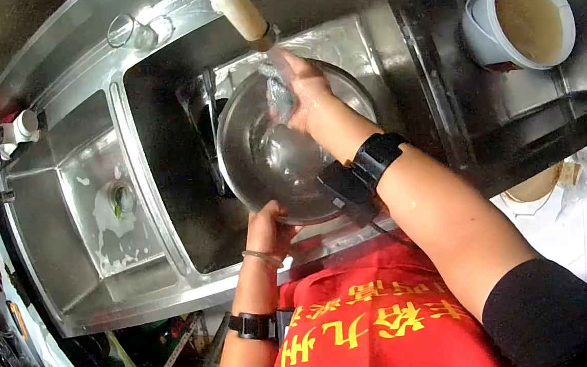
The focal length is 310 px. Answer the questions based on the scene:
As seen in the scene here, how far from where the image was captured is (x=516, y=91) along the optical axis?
66.8cm

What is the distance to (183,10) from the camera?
0.472 m

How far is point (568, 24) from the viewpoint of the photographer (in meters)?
0.436

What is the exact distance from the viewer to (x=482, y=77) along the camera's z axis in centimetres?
69.1

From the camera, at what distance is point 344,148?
1.087 feet

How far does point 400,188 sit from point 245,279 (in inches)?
9.89

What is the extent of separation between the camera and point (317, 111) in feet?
1.139

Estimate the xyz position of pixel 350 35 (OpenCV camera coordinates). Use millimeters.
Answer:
(128, -364, 698)

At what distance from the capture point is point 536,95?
2.181ft

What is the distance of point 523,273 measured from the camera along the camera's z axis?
0.193 m

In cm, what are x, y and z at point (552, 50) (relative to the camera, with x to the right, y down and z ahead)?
(57.3, -30.2, 47.8)

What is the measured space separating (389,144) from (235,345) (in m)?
0.331

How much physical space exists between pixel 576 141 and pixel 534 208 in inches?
22.18

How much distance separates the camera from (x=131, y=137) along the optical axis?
0.532 m

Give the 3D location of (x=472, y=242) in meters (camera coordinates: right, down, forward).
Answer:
(0.156, 0.056, 0.243)

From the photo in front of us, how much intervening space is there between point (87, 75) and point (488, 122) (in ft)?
3.254
